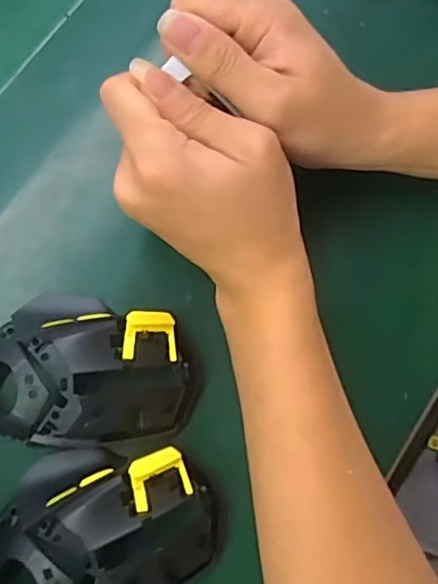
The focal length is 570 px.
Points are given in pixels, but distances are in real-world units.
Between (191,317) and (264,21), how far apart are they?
162 millimetres

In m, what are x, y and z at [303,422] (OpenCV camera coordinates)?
(0.034, 0.053, 0.268)

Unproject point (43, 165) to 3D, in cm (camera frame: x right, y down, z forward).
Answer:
(-10.5, -7.5, 32.1)

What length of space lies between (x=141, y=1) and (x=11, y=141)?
0.125m

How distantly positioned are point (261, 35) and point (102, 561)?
25.1 centimetres

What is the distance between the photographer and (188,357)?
32.1 cm

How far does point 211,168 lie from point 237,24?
0.222ft

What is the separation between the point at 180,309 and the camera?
32.8cm

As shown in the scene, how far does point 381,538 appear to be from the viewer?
0.914 feet

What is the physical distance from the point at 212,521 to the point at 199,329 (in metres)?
0.093

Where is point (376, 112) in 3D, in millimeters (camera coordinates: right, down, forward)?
(73, -87, 272)

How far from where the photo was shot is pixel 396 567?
277 mm

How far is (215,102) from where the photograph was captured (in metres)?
0.260

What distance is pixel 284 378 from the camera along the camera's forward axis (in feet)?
0.880

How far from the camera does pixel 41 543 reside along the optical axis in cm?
28.1

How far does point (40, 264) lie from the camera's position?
0.320 metres

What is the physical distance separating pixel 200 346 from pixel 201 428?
41 millimetres

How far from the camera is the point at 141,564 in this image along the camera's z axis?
0.947ft
